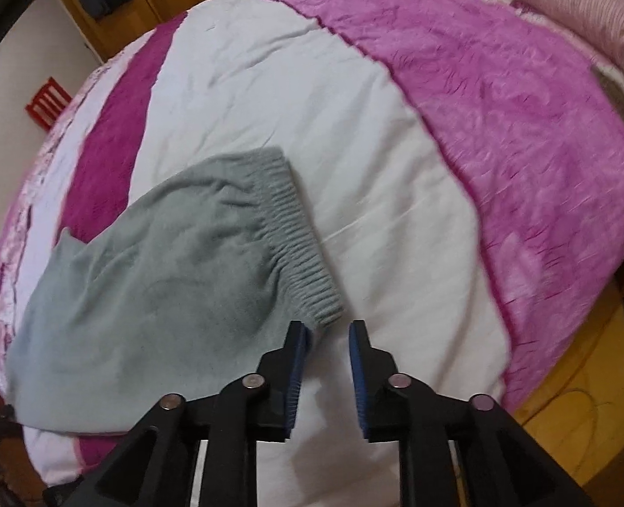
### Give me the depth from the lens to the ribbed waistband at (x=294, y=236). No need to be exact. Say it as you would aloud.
Sixteen centimetres.

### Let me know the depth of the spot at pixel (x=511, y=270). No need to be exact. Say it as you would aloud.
Thirteen centimetres.

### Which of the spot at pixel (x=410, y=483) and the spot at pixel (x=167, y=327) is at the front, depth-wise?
The spot at pixel (x=410, y=483).

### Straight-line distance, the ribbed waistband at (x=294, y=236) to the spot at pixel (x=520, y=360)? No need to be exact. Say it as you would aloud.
Fifteen centimetres.

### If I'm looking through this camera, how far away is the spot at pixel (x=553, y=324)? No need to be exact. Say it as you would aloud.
Eleven centimetres.

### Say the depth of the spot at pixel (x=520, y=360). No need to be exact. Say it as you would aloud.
Eleven centimetres.

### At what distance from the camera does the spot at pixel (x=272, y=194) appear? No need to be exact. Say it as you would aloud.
Seventeen centimetres.

